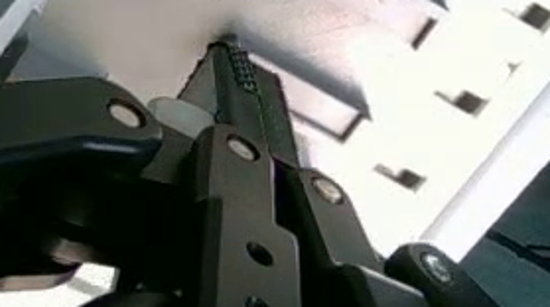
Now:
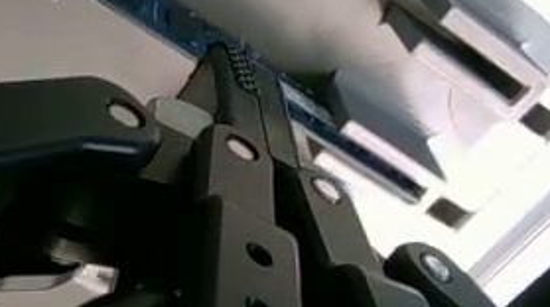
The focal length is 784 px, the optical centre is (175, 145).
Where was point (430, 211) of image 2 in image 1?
[518, 16]
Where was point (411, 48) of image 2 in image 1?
out of view
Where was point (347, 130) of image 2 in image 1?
out of view
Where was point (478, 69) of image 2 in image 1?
out of view
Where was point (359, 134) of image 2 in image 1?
out of view
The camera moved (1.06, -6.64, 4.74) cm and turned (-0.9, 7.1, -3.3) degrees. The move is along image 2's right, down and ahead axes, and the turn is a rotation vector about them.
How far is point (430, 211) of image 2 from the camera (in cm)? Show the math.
Match in image 1: (518, 16)
Lens distortion: small
Without the rotation = (518, 16) rotated by (0.9, -7.1, 3.3) degrees = (415, 26)
Shift in y = 26 - 211 = -185 px
Pixels from centre = 26 - 145 = -119 px
Depth = (focal length * move down - pixels from centre * move ahead) / shift = (784 * (-6.64) - (-119) * 4.74) / (-185) = (-5205.76 - (-564.06)) / (-185) = -4641.7 / (-185) = 25.1 cm
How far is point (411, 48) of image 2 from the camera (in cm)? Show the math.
Match in image 1: out of view, so can't triangulate
Depth ≈ 18.4 cm
